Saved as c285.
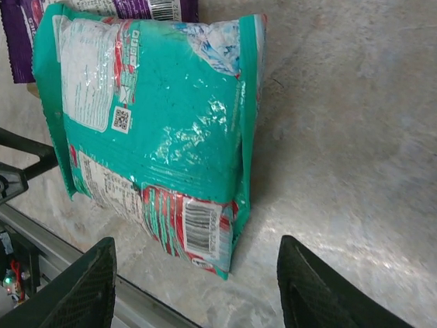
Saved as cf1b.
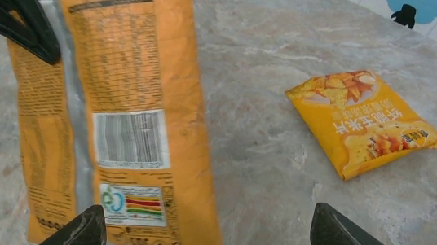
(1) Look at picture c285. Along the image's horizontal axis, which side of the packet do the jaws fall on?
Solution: right
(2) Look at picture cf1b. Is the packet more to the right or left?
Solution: right
